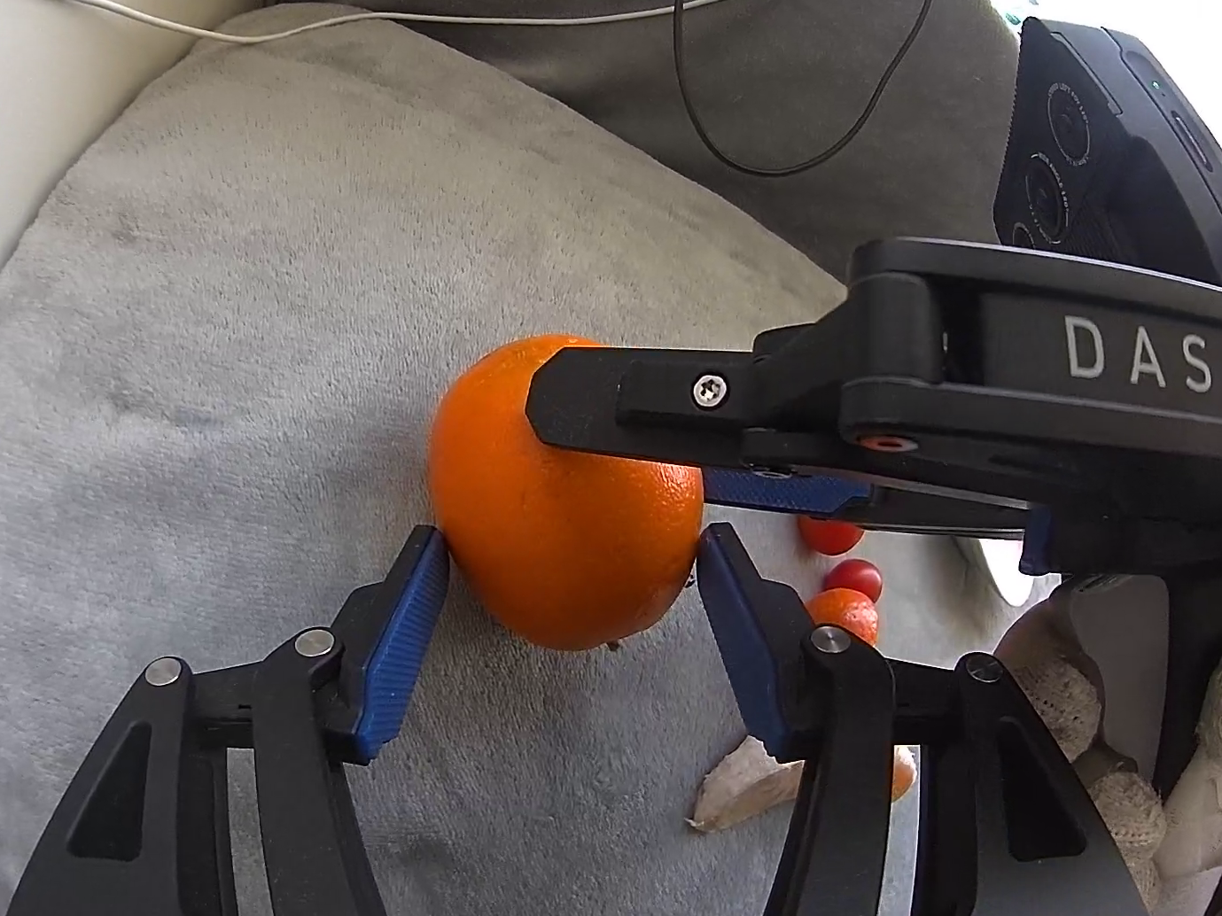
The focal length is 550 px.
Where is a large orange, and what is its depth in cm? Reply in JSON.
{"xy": [573, 547], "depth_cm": 10.1}
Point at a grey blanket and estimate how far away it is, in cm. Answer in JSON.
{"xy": [175, 438], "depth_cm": 10.9}
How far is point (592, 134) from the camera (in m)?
0.24
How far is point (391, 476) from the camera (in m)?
0.14
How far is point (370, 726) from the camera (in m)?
0.06
